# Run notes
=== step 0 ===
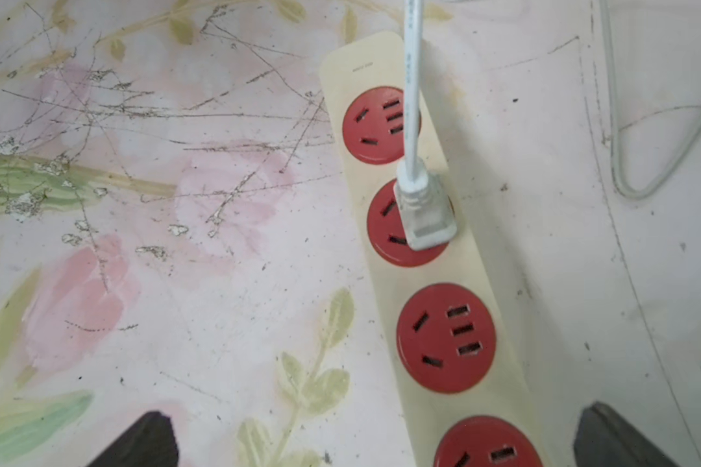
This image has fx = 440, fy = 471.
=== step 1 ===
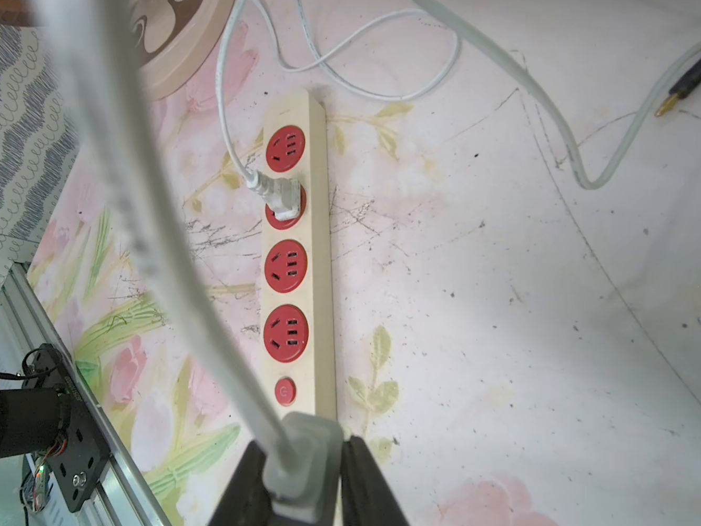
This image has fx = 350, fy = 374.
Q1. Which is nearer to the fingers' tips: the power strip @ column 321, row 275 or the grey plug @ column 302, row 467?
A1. the grey plug

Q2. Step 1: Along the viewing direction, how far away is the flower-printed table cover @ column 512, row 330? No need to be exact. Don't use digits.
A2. two hundred two millimetres

